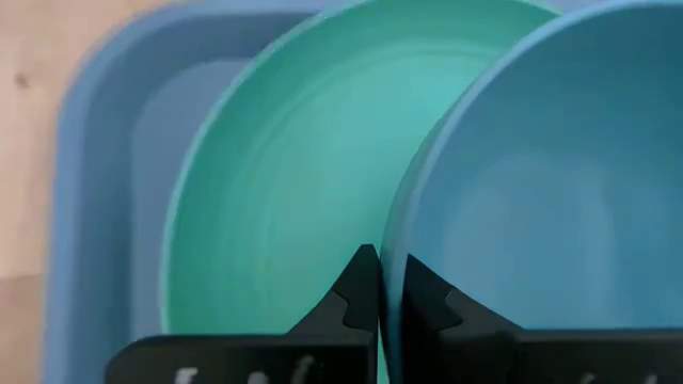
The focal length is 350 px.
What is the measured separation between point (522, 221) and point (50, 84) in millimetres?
232

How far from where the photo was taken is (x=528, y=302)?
13.3 cm

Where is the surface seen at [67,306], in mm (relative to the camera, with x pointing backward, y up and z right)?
(-135, -44, -109)

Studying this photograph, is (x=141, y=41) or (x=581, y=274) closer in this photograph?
(x=581, y=274)

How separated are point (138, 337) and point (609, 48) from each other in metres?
0.21

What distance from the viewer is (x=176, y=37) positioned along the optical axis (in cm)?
17.8

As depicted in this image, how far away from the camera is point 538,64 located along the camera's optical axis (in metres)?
0.11

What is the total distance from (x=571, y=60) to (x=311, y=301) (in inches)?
5.36

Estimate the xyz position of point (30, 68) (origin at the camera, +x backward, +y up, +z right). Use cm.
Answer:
(-17.5, 6.5, -16.0)

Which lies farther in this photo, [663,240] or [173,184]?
[173,184]

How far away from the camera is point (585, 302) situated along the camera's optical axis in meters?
0.14

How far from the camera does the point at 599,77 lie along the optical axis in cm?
11.7

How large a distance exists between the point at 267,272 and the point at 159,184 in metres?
0.07

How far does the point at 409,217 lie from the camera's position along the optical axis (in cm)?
8.2

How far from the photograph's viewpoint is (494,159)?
0.13 m

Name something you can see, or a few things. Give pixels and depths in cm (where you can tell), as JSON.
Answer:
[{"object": "light blue bowl", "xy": [555, 181], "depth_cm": 13.4}, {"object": "plate", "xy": [289, 192]}]

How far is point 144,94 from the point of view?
171mm

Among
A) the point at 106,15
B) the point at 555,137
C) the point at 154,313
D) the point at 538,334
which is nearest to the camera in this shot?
the point at 538,334
